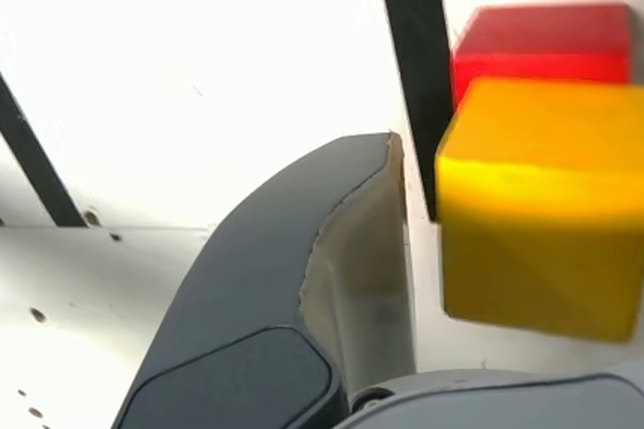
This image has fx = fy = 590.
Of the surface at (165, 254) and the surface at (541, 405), the surface at (541, 405) is higher.
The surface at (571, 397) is 131 millimetres above the table.
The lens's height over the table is 172 millimetres.
